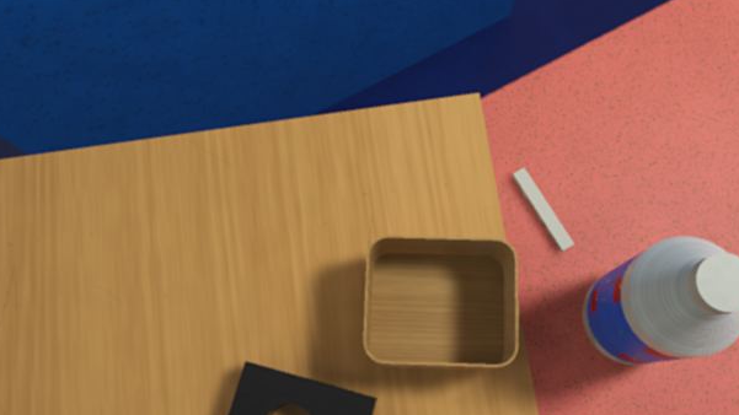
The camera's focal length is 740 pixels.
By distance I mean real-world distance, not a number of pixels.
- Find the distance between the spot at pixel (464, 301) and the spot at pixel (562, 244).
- approximately 8.3 cm
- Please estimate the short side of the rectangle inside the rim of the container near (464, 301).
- approximately 8.0 cm
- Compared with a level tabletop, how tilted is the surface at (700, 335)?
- approximately 57°
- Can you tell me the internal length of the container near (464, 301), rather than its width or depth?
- approximately 9.6 cm
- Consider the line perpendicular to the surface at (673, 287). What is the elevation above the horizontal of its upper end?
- approximately 33°
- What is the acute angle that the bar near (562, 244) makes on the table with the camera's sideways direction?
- approximately 60°
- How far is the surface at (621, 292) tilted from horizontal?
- approximately 90°
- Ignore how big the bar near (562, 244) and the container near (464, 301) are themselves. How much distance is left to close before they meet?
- approximately 4.1 cm
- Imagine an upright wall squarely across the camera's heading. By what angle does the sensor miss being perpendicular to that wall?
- approximately 15°
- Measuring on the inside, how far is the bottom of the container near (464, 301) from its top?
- approximately 5.6 cm
